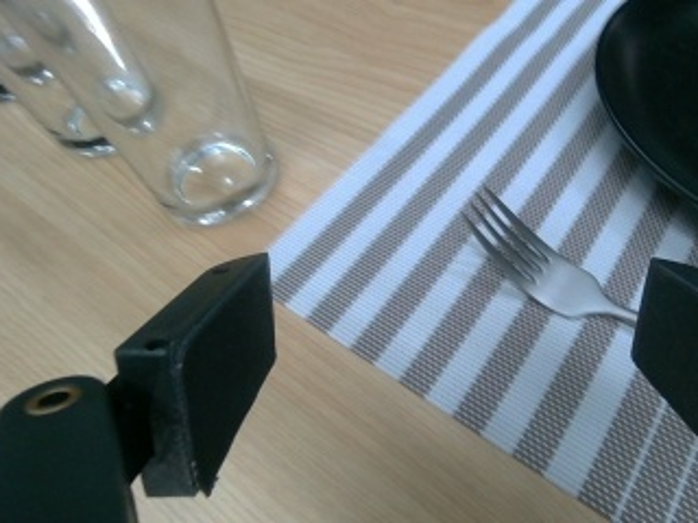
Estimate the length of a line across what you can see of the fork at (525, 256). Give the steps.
Actual span ≈ 6.7 cm
Edge pixels: (472, 212), (596, 315)
Apparent span = sqrt((596 - 472)^2 + (315 - 212)^2) = 161 px
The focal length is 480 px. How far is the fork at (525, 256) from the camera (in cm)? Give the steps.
Depth = focal length * actual span / apparent span = 480 * 6.7 / 161 = 20.0 cm
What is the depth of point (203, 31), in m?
0.160
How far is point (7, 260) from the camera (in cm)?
21.7
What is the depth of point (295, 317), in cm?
18.9
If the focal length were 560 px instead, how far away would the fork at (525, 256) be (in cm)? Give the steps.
Depth = focal length * actual span / apparent span = 560 * 6.7 / 161 = 23.3 cm
